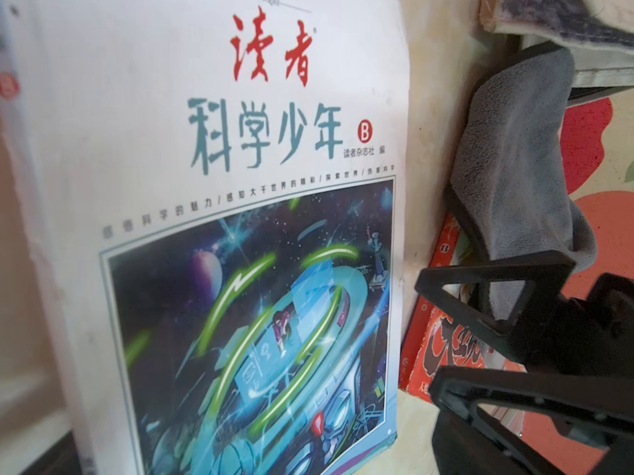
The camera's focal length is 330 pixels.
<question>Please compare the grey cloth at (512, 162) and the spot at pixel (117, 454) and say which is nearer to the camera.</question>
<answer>spot at pixel (117, 454)</answer>
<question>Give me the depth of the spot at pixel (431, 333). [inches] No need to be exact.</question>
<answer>10</answer>
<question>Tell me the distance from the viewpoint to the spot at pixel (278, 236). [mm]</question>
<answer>136</answer>
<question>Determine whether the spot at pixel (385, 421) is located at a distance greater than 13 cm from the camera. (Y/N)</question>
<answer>Y</answer>
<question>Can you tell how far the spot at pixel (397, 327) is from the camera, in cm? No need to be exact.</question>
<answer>22</answer>
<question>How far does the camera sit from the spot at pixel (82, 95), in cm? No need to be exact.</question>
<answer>8</answer>
